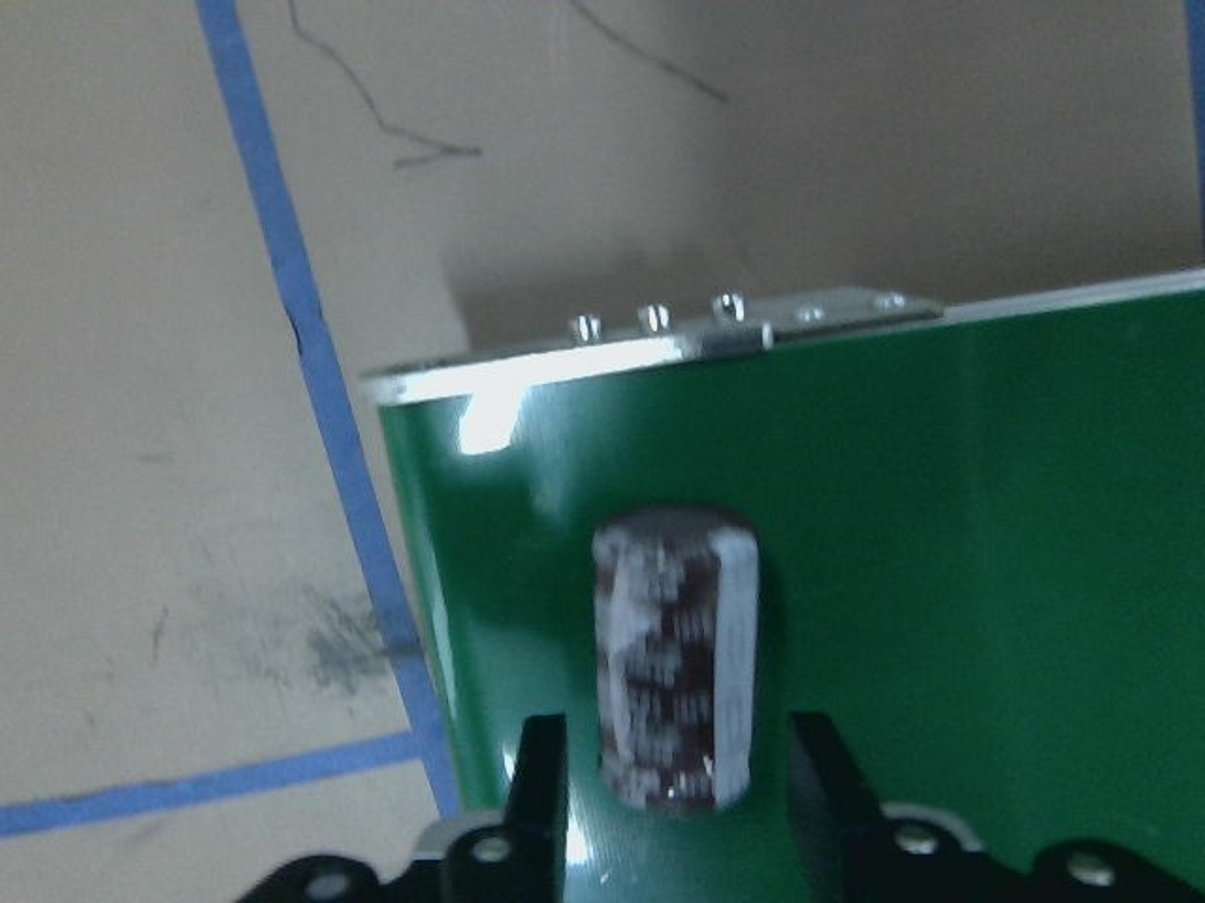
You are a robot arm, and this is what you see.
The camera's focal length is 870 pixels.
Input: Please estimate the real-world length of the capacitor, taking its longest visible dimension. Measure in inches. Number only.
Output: 2.5
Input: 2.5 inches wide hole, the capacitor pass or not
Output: Yes.
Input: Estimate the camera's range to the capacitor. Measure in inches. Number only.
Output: 6.7
